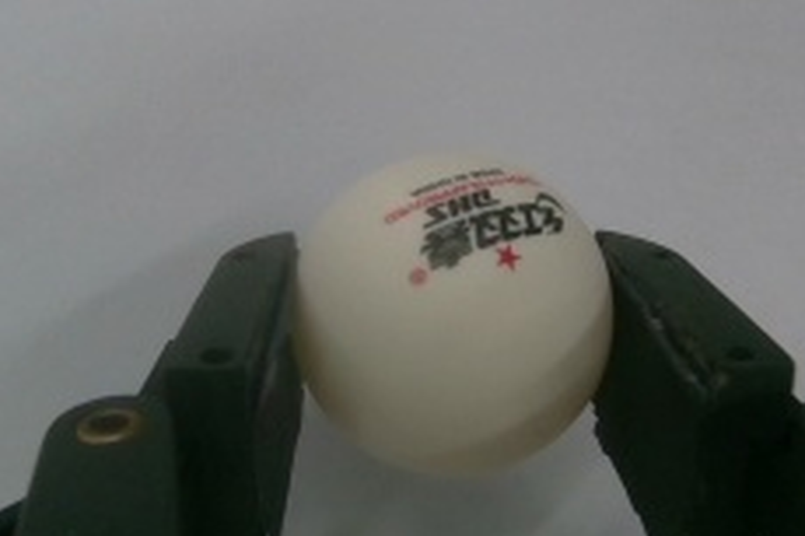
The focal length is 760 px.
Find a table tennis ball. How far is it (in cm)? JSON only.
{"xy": [449, 292], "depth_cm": 6.5}
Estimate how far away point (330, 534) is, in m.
0.111
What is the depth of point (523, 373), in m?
0.068
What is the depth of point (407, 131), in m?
0.155
